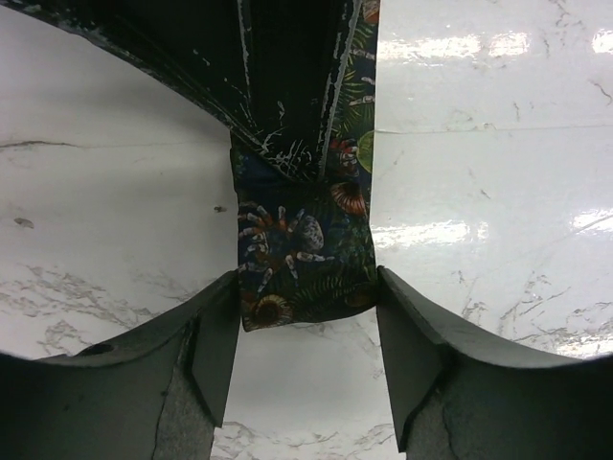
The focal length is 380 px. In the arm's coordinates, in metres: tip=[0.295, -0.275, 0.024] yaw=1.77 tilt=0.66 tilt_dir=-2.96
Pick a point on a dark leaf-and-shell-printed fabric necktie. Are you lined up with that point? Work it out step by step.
Dark leaf-and-shell-printed fabric necktie: pixel (307, 268)
Going straight down, the gripper lands at: (308, 278)
Error right in the image ≈ -0.001 m
Error up in the image ≈ 0.011 m
Image right, in the arm's axes = (cos(yaw), sin(yaw)) = (cos(1.77), sin(1.77)) = (-0.198, 0.980)
Image up, in the arm's axes = (-sin(yaw), cos(yaw)) = (-0.980, -0.198)
Move = error right × image right + error up × image up = -0.001 × (-0.198, 0.980) + 0.011 × (-0.980, -0.198) = (-0.011, -0.003) m
New position = tip + move = (0.295, -0.275) + (-0.011, -0.003) = (0.284, -0.278) m
Distance to move = √((-0.011)² + (-0.003)²) = 0.011 m
Lined up (within 0.02 m)? 0.011 < 0.02, so yes
